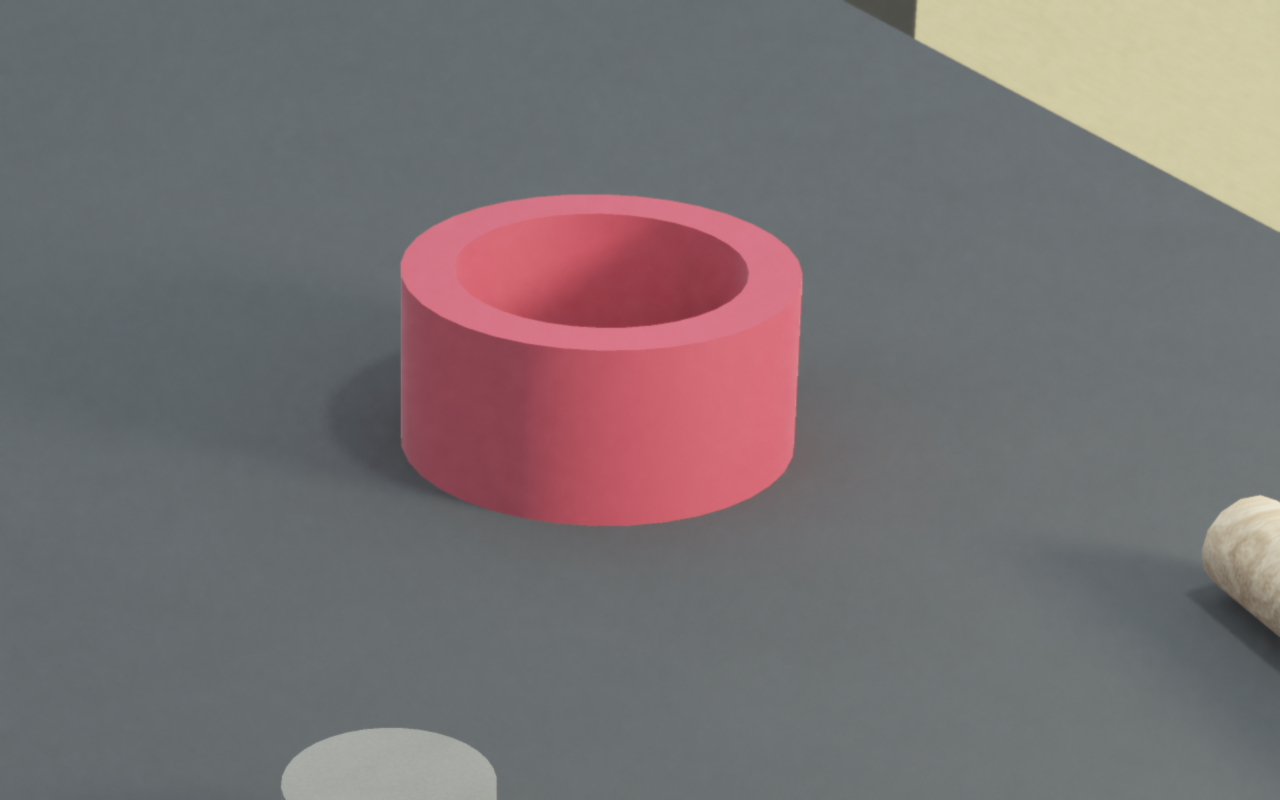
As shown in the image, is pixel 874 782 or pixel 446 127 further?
pixel 446 127

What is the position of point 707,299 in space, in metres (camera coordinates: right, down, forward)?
(0.018, -0.027, 0.974)

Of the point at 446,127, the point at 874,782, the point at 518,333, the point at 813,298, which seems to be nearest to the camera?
the point at 874,782

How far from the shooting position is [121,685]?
32.92 inches

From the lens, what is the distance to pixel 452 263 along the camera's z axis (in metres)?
0.943

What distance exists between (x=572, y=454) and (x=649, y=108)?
0.303m

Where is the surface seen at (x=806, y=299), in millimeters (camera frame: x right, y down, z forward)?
(48, -29, 1050)

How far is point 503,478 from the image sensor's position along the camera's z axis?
3.008ft

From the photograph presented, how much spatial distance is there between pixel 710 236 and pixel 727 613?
130 millimetres

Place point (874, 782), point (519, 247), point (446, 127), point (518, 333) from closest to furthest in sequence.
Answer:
point (874, 782), point (518, 333), point (519, 247), point (446, 127)

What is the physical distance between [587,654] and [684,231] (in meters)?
0.158

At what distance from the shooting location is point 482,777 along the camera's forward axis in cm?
75.6

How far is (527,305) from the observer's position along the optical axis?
982mm

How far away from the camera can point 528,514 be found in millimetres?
918

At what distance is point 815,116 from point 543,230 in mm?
232

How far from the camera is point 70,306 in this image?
1032 mm

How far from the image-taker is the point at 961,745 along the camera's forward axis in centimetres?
82.2

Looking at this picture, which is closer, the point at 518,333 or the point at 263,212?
the point at 518,333

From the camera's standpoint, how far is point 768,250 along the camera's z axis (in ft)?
3.139

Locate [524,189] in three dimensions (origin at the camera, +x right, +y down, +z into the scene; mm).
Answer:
(-35, -64, 1122)

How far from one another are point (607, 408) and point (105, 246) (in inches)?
9.06

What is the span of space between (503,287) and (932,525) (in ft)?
0.449

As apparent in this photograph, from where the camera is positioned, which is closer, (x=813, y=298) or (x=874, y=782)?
(x=874, y=782)
